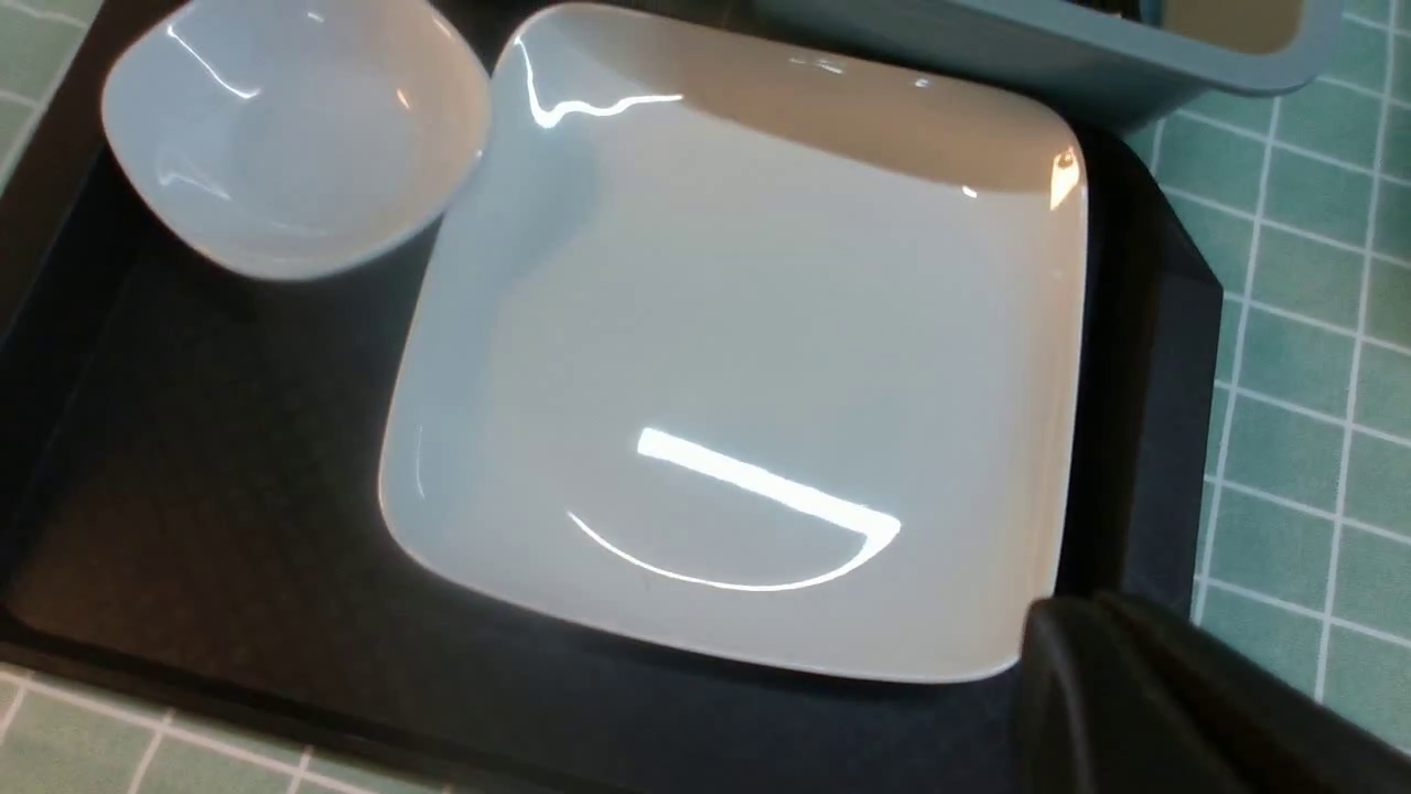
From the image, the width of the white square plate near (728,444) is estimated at 24.6 centimetres.
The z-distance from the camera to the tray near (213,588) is 34.1 centimetres.
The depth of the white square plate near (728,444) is 37.1 centimetres.
